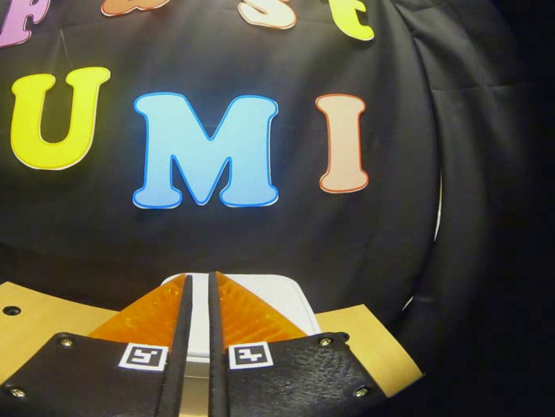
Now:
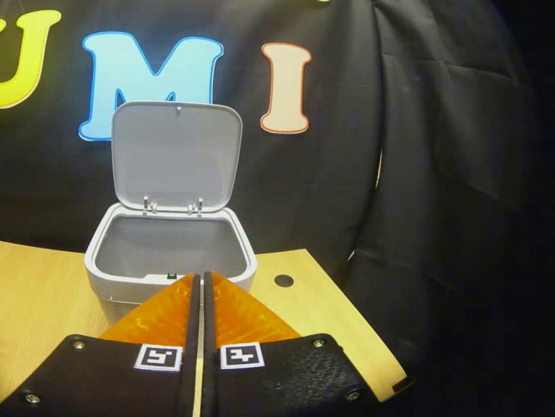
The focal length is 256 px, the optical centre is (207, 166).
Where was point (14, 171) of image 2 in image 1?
[65, 230]
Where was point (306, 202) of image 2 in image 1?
[368, 259]
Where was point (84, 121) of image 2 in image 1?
[139, 188]
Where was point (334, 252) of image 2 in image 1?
[391, 303]
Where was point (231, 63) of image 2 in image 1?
[287, 122]
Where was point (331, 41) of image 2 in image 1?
[381, 85]
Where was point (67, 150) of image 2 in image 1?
[122, 216]
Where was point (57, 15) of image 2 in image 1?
[106, 73]
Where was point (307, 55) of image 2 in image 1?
[361, 105]
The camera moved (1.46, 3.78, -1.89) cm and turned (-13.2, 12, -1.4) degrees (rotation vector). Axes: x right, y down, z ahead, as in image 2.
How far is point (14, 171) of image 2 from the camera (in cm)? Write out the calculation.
In image 1: (65, 230)
Lens distortion: too large to triangulate
Depth: about 50.5 cm
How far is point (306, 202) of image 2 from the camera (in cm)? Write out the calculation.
In image 1: (368, 259)
Lens distortion: too large to triangulate
Depth: about 77.5 cm
